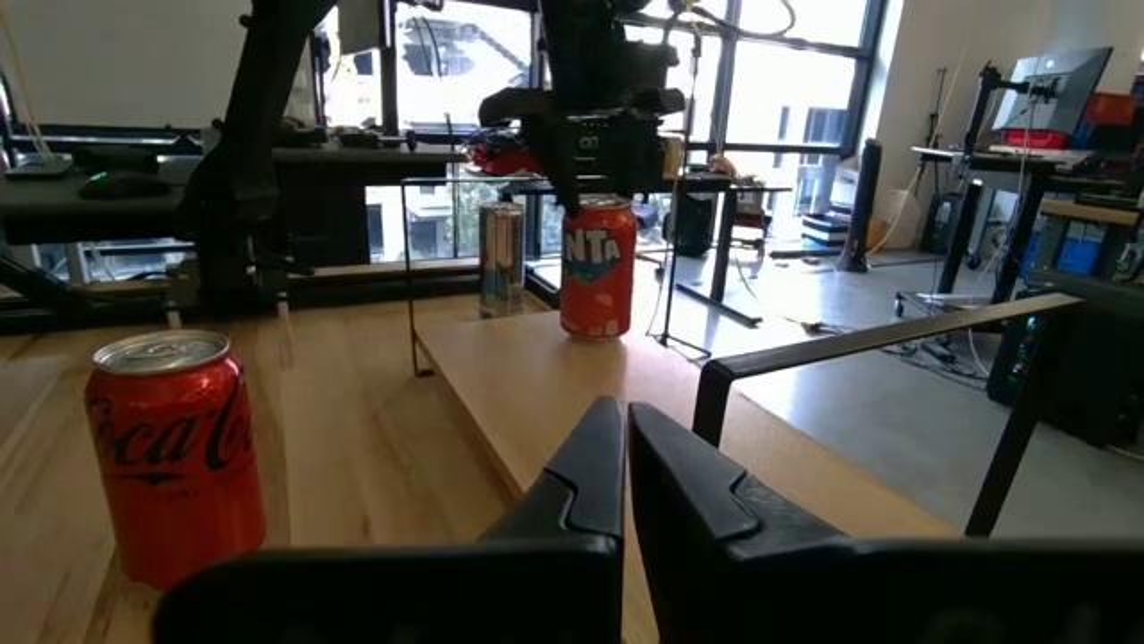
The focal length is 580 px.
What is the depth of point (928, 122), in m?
4.977
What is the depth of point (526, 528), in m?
0.060
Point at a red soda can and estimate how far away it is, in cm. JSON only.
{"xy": [597, 271], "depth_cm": 49.5}
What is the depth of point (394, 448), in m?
0.437
